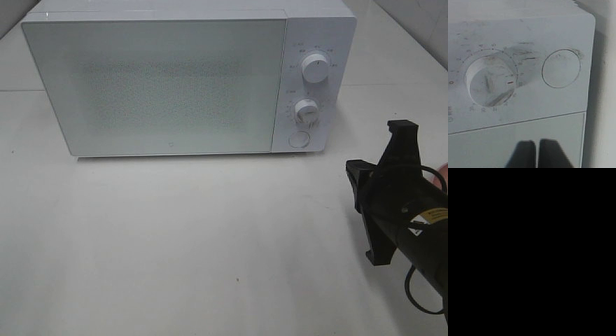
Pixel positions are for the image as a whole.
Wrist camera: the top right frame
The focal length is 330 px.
### Do you know how wide the round button at (560, 69) is in inches? Answer in JSON.
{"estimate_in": 1.3}

